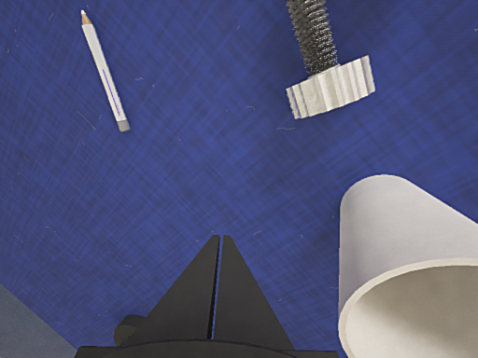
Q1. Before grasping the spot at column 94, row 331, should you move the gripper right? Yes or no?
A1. no

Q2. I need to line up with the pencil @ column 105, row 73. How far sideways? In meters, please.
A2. Approximately 0.107 m left.

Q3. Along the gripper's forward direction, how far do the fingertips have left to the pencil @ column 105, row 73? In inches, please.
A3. Looks like 5.0 in.

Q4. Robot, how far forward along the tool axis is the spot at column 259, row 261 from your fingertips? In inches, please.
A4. Close to 2.3 in.

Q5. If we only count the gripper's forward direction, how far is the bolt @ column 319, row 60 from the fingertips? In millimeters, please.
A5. Looks like 63 mm.

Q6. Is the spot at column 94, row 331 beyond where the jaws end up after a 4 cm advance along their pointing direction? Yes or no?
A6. yes

